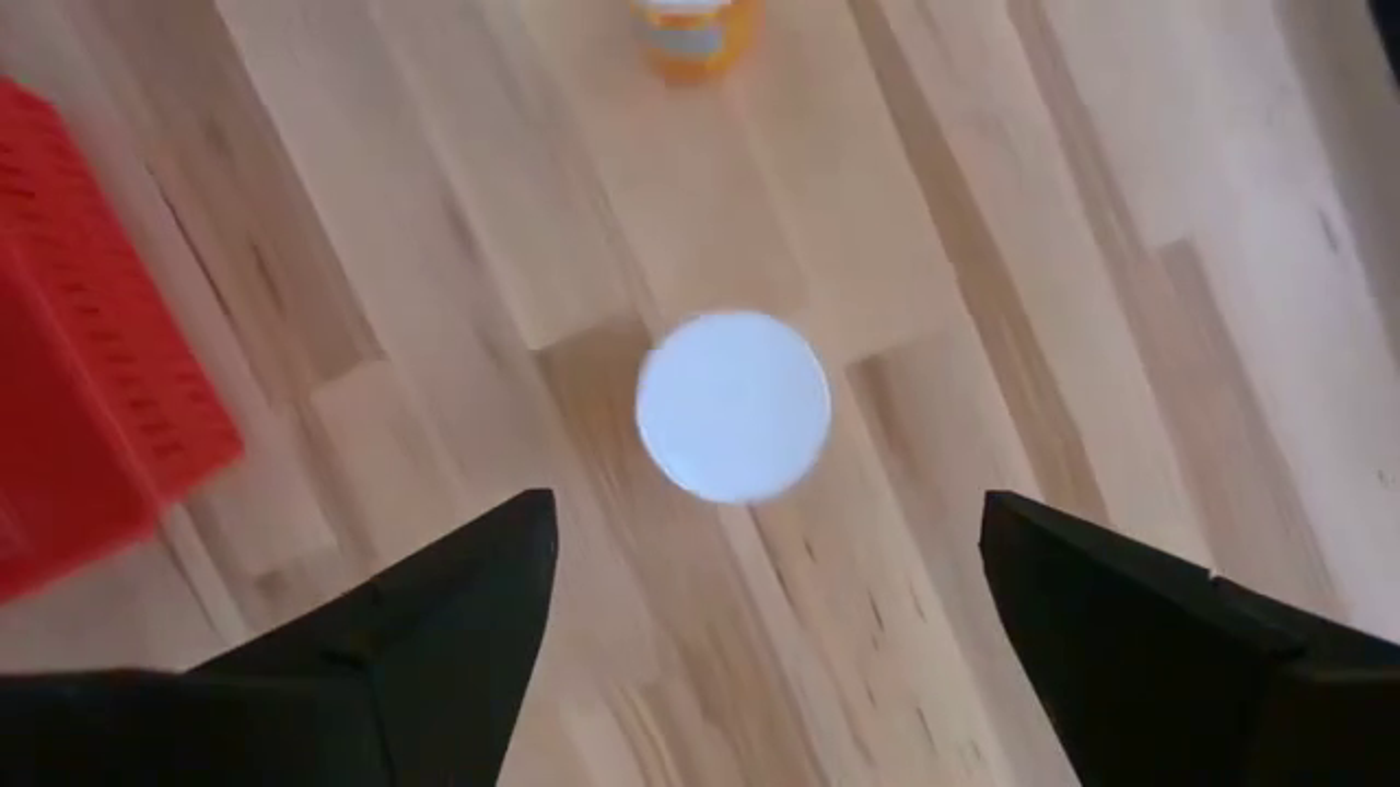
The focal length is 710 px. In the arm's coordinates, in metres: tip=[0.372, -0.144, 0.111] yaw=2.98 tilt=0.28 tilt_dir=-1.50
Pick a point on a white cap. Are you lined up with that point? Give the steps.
White cap: pixel (731, 390)
Where the gripper would land: (772, 455)
Error right in the picture ≈ -0.009 m
Error up in the picture ≈ 0.015 m
Picture right, in the arm's axes = (cos(yaw), sin(yaw)) = (cos(2.98), sin(2.98)) = (-0.987, 0.161)
Picture up, in the arm's axes = (-sin(yaw), cos(yaw)) = (-0.161, -0.987)
Move = error right * picture right + error up * picture up = -0.009 * (-0.987, 0.161) + 0.015 * (-0.161, -0.987) = (0.006, -0.016) m
Target = tip + move = (0.372, -0.144) + (0.006, -0.016) = (0.378, -0.160) m
Length of the move = sqrt(0.006^2 + (-0.016)^2) = 0.017 m
Lined up (within 0.02 m)? 0.017 < 0.02, so yes
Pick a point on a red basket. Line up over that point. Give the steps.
Red basket: pixel (119, 429)
Where the gripper would land: (772, 455)
Error right in the picture ≈ -0.168 m
Error up in the picture ≈ 0.003 m
Picture right, in the arm's axes = (cos(yaw), sin(yaw)) = (cos(2.98), sin(2.98)) = (-0.987, 0.161)
Picture up, in the arm's axes = (-sin(yaw), cos(yaw)) = (-0.161, -0.987)
Move = error right * picture right + error up * picture up = -0.168 * (-0.987, 0.161) + 0.003 * (-0.161, -0.987) = (0.165, -0.030) m
Target = tip + move = (0.372, -0.144) + (0.165, -0.030) = (0.537, -0.174) m
Length of the move = sqrt(0.165^2 + (-0.030)^2) = 0.168 m
Lined up before the move (within 0.02 m)? 0.168 >= 0.02, so no
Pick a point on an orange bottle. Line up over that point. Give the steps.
Orange bottle: pixel (696, 31)
Where the gripper would land: (772, 455)
Error right in the picture ≈ -0.020 m
Error up in the picture ≈ 0.104 m
Picture right, in the arm's axes = (cos(yaw), sin(yaw)) = (cos(2.98), sin(2.98)) = (-0.987, 0.161)
Picture up, in the arm's axes = (-sin(yaw), cos(yaw)) = (-0.161, -0.987)
Move = error right * picture right + error up * picture up = -0.020 * (-0.987, 0.161) + 0.104 * (-0.161, -0.987) = (0.003, -0.106) m
Target = tip + move = (0.372, -0.144) + (0.003, -0.106) = (0.375, -0.250) m
Length of the move = sqrt(0.003^2 + (-0.106)^2) = 0.106 m
Lined up before the move (within 0.02 m)? 0.106 >= 0.02, so no
